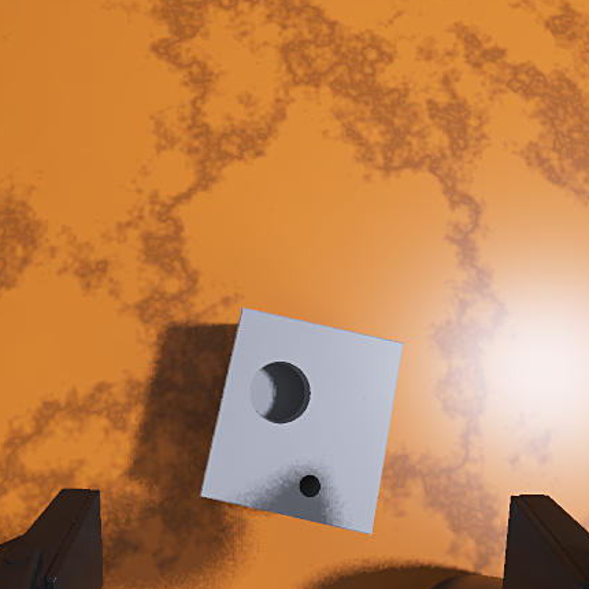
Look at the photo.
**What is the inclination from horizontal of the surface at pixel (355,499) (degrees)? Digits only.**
0

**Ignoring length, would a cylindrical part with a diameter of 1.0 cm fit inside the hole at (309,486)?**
no

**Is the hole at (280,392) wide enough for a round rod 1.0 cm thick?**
yes

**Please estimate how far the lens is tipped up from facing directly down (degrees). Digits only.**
10

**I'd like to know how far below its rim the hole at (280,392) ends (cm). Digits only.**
1.9

